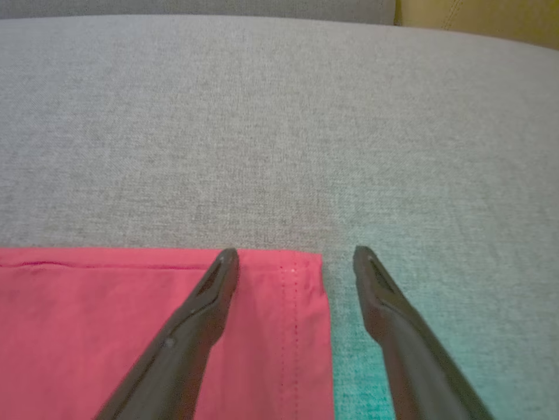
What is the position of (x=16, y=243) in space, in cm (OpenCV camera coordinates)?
(-10.4, 1.3, 11.3)

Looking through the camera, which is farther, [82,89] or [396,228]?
[82,89]

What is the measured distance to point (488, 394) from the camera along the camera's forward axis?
0.10 metres

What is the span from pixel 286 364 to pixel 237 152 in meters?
0.10

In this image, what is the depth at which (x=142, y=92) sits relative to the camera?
15.9 cm

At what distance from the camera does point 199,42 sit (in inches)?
7.46

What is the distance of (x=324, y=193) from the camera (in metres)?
0.13

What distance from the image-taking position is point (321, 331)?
0.10m

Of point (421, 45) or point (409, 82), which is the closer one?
point (409, 82)

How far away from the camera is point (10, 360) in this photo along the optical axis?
0.301ft

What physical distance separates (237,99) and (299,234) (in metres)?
0.09

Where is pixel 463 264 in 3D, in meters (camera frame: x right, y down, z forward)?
(0.080, 0.023, 0.119)

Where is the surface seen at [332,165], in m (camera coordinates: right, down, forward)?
(0.026, -0.021, 0.140)

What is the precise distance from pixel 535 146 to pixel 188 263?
0.642 ft

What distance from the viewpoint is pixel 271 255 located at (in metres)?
0.11

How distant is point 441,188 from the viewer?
138mm

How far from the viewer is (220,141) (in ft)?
0.47

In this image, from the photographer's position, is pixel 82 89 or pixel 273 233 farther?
pixel 82 89

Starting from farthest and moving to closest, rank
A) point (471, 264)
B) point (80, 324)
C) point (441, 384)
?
point (471, 264) > point (80, 324) > point (441, 384)

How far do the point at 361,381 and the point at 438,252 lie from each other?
2.49 inches

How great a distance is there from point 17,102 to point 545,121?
0.30 m

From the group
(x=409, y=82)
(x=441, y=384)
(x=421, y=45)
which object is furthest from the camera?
(x=421, y=45)

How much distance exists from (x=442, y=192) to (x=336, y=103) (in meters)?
0.07
